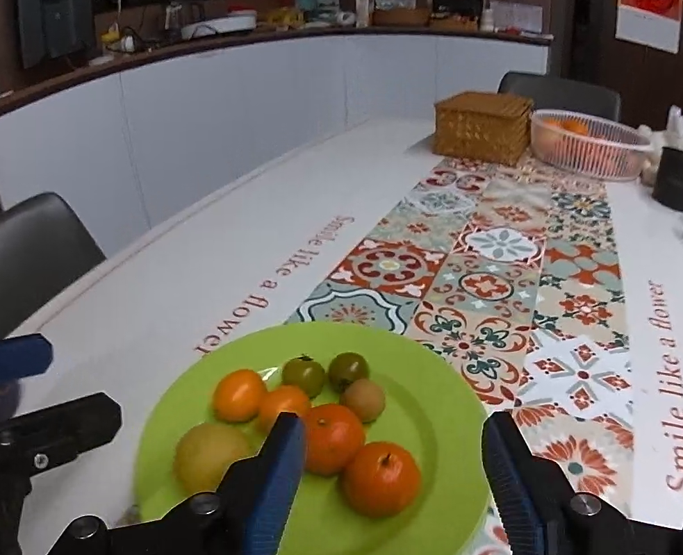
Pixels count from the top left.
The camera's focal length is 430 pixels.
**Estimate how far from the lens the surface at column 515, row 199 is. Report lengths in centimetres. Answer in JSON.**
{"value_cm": 57.0}

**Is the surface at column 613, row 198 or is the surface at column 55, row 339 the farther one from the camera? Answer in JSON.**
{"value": "surface at column 613, row 198"}

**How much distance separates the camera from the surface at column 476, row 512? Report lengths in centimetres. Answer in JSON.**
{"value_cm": 18.9}

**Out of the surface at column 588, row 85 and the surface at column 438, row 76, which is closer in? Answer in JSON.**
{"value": "surface at column 588, row 85"}

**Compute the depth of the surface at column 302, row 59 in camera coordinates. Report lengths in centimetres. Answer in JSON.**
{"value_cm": 153.5}

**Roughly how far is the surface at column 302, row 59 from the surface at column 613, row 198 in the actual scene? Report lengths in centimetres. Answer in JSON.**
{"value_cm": 134.0}

